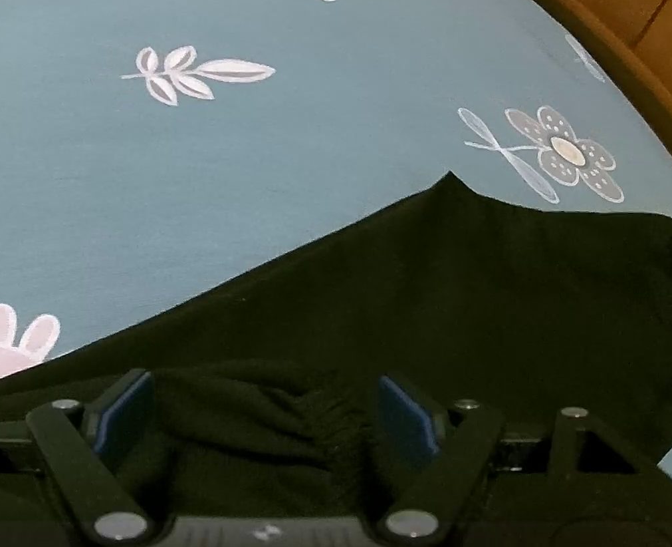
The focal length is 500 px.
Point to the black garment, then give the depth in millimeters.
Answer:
[471, 293], 323 millimeters

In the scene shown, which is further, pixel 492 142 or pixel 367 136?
pixel 492 142

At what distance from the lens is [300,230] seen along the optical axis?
1.042 feet

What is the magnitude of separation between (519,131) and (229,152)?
12.70 inches

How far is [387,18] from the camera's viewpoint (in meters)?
0.539

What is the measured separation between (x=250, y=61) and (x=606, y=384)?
1.276 feet

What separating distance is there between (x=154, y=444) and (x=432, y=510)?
0.166 m

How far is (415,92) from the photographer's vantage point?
0.458 meters

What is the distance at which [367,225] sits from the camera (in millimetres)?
318

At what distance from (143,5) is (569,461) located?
495 millimetres

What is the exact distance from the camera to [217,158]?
1.072 feet

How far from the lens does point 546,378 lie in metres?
0.308

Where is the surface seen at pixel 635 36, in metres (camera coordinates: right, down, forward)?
(0.536, -0.397, 0.674)

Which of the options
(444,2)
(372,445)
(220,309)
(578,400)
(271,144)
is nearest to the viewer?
(372,445)

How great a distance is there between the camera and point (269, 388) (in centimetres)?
22.5

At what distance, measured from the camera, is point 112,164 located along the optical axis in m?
0.295

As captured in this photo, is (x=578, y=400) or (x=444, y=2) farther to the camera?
(x=444, y=2)

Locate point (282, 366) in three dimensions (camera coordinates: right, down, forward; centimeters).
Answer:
(-2.6, 4.7, 24.4)
